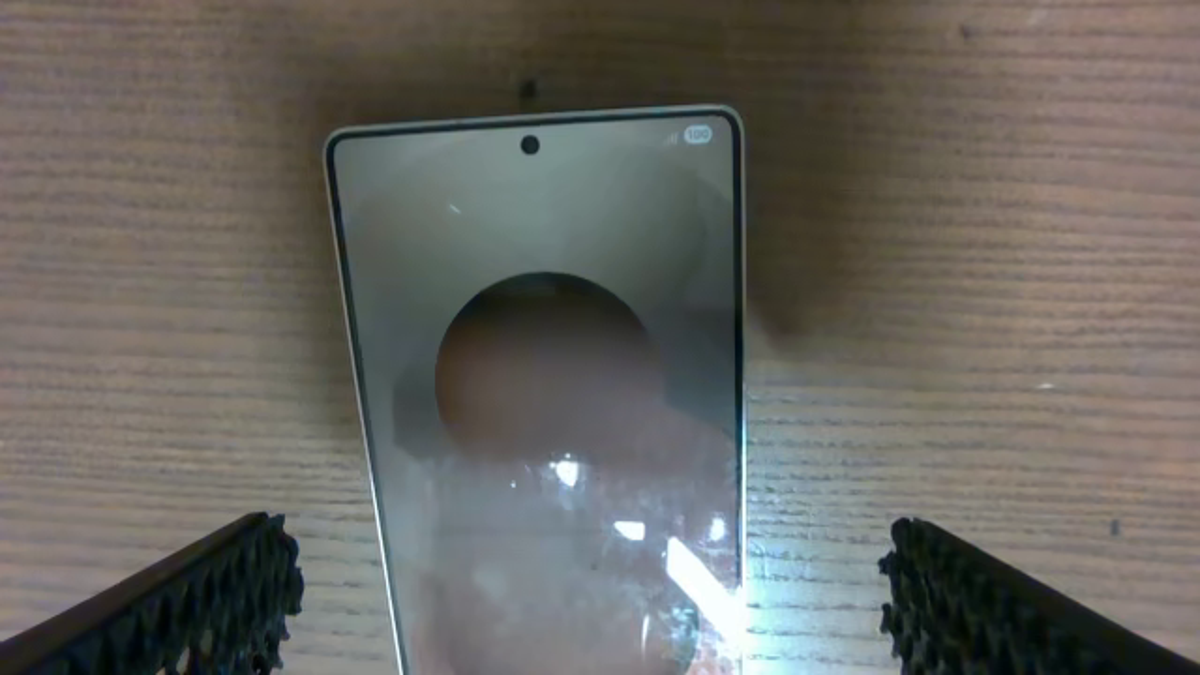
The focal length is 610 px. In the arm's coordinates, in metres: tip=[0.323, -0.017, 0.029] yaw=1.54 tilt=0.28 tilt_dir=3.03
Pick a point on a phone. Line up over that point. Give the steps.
Phone: pixel (546, 396)
Going straight down, the gripper lands at: (596, 473)
Gap right in the picture ≈ -0.009 m
Gap up in the picture ≈ 0.016 m
Picture right, in the arm's axes = (cos(yaw), sin(yaw)) = (cos(1.54), sin(1.54)) = (0.031, 1.000)
Picture up, in the arm's axes = (-sin(yaw), cos(yaw)) = (-1.000, 0.031)
Move = gap right × picture right + gap up × picture up = -0.009 × (0.031, 1.000) + 0.016 × (-1.000, 0.031) = (-0.016, -0.009) m
Goal = tip + move = (0.323, -0.017) + (-0.016, -0.009) = (0.307, -0.026) m
Distance to move = √((-0.016)² + (-0.009)²) = 0.018 m
Lined up before the move (within 0.02 m)? 0.018 < 0.02, so yes
